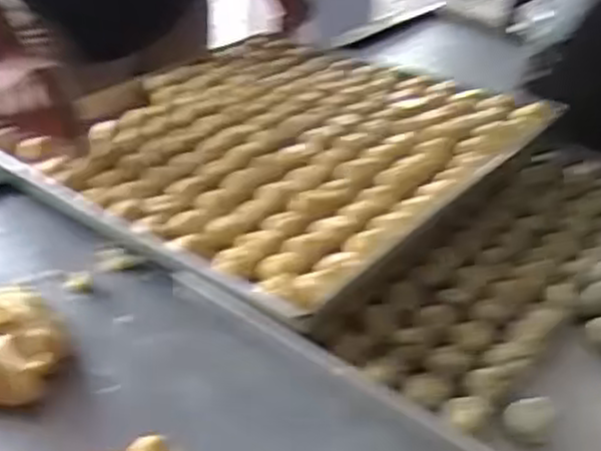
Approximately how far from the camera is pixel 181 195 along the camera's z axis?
80.5 cm

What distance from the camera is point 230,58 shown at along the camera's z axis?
1085 millimetres

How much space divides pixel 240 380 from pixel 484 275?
26.2cm

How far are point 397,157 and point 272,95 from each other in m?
0.214

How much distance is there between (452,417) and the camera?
0.600 metres

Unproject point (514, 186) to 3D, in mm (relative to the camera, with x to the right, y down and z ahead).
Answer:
(237, -43, 857)

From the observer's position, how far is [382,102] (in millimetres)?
949

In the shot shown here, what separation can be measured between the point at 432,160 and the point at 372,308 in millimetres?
212

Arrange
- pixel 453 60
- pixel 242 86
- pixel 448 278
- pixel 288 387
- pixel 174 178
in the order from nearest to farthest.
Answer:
pixel 288 387 → pixel 448 278 → pixel 174 178 → pixel 242 86 → pixel 453 60

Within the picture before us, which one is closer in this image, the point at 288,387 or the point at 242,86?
the point at 288,387

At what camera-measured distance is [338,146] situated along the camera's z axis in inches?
34.14

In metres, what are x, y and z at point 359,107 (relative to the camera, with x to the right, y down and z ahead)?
(0.071, -0.143, 0.943)

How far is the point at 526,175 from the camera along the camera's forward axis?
2.921 ft

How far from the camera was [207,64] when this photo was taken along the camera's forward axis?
3.503 feet

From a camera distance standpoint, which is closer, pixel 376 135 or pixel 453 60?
pixel 376 135

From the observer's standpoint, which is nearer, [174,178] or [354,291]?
[354,291]

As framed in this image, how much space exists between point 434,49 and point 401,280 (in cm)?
62.4

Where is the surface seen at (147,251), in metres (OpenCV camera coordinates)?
(-0.146, 0.025, 0.736)

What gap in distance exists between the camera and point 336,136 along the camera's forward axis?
0.880m

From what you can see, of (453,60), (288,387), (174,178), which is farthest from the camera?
(453,60)

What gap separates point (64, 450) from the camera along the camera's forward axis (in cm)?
61.0

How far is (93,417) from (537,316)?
1.303 ft

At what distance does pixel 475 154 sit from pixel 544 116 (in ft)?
0.385
